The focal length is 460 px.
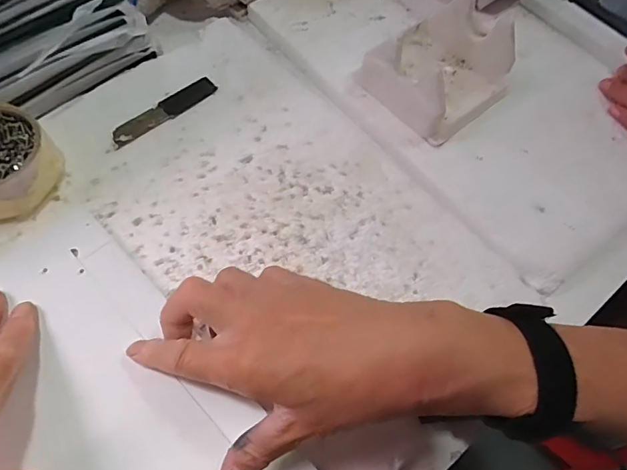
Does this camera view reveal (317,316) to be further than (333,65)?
No

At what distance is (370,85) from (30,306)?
32.8 cm

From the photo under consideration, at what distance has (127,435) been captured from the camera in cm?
26.4

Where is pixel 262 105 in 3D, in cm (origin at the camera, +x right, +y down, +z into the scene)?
(-4.6, -11.6, 41.8)

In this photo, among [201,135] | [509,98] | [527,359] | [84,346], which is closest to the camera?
[527,359]

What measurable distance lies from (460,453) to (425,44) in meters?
0.38

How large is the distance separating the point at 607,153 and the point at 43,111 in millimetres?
490

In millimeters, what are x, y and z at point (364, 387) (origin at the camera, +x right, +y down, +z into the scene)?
(24, 72, 212)

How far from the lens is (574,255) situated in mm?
374

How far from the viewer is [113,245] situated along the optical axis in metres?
0.33

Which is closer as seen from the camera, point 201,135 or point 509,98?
point 201,135

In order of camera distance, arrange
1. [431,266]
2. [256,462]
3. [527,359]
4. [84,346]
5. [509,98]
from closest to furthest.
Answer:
[527,359]
[256,462]
[84,346]
[431,266]
[509,98]

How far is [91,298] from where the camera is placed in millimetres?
305

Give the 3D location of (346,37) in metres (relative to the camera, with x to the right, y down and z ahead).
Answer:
(0.033, -0.197, 0.468)

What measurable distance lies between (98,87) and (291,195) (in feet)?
0.68

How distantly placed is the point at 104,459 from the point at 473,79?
0.43 m

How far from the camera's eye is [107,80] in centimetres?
41.7

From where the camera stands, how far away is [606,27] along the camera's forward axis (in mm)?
494

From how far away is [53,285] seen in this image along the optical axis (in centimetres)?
30.6

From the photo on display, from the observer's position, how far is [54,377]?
27.7cm

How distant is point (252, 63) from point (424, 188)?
0.670ft

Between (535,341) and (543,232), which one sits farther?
(543,232)

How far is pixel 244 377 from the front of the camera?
0.744 feet
